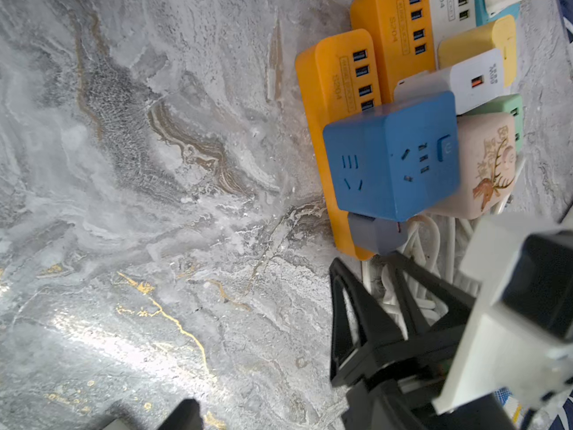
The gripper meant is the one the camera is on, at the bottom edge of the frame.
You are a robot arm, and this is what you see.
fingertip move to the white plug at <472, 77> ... 0.117 metres right; 0.094 metres up; 0.155 metres forward.
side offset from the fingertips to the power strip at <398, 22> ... 0.080 metres right.
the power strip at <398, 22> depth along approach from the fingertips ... 0.202 metres.
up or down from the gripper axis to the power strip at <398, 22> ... Up.
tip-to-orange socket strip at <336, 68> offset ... 0.032 metres right; 0.100 metres up; 0.175 metres forward.
